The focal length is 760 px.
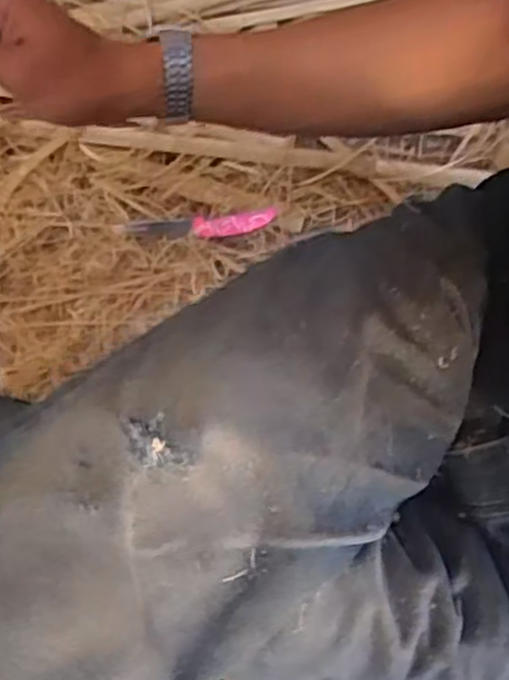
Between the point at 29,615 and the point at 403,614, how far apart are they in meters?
0.229

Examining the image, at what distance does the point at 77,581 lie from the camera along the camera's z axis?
26.8 centimetres

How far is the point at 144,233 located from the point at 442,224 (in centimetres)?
48.5

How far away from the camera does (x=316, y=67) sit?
480 millimetres

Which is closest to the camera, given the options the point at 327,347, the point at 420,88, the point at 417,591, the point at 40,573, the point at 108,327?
the point at 40,573

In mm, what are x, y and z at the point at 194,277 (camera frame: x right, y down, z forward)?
(-69, -70, 876)

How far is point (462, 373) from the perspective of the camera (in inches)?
16.65

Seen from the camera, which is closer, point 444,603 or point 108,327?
point 444,603

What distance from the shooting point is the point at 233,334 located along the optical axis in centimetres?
35.9

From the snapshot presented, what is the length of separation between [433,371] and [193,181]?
22.13 inches

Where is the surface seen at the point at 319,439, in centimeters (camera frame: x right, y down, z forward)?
(3.0, 4.5, 34.5)

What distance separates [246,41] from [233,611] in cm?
33.5

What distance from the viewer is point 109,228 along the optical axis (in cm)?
89.1

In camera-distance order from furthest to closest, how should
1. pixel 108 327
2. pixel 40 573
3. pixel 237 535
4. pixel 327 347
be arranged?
pixel 108 327
pixel 327 347
pixel 237 535
pixel 40 573

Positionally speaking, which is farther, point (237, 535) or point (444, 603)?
point (444, 603)

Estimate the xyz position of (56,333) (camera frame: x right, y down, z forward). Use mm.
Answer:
(-228, -7, 869)

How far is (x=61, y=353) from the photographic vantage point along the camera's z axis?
0.860 metres

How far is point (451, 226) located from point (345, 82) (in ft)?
0.365

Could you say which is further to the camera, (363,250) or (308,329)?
(363,250)

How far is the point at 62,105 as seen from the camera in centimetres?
45.1

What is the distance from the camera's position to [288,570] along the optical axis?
32.5cm

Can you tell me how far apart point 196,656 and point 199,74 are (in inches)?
13.25

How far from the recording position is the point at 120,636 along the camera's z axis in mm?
274
